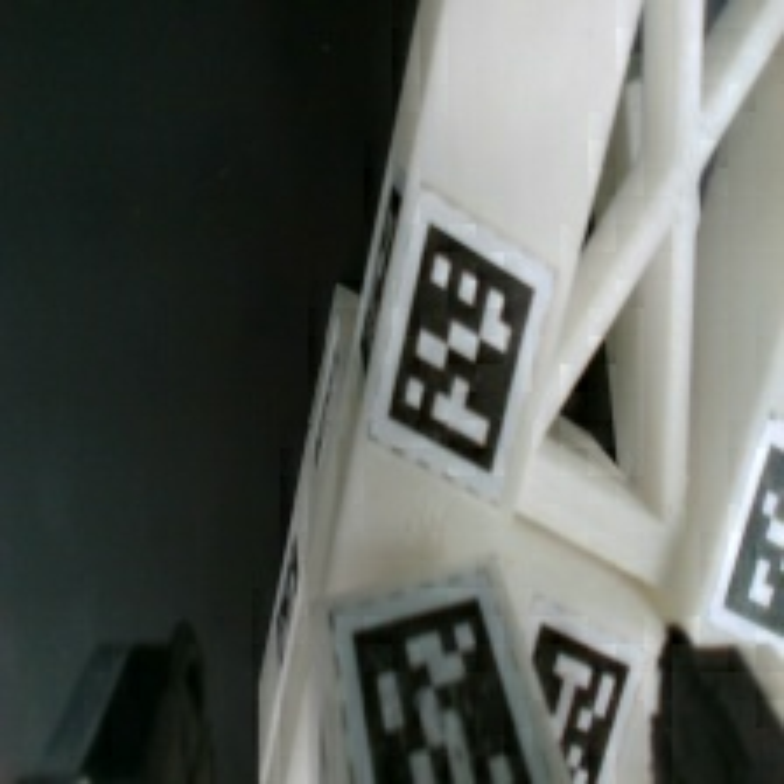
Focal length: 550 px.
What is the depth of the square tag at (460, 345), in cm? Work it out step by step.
Real span ≈ 2.7 cm
Edge pixels: (382, 328), (529, 361)
Span in pixels = √((529 - 382)² + (361 - 328)²) = 151 px
Depth = focal length · real span / span in pixels = 550 · 2.7 / 151 = 9.8 cm
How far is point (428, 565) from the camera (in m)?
0.105
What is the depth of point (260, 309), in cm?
19.1
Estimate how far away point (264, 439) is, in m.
0.199
